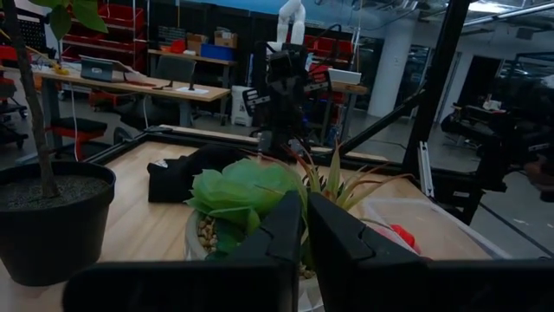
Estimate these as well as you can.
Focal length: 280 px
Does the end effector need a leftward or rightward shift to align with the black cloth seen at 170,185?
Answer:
Left.
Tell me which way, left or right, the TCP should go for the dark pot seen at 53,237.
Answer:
Left.
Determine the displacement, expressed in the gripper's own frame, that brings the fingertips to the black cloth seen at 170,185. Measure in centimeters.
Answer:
Left by 19.8 centimeters, down by 15.2 centimeters and forward by 33.8 centimeters.
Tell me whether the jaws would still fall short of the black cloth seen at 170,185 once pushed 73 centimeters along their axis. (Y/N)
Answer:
N.
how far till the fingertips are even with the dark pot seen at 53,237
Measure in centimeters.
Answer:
12.4 centimeters.
